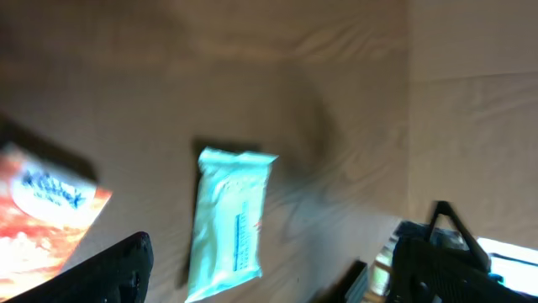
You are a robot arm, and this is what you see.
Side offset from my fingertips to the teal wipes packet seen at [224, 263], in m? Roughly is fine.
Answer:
0.04 metres left
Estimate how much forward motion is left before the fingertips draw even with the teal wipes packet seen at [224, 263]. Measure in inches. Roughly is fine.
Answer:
4 inches
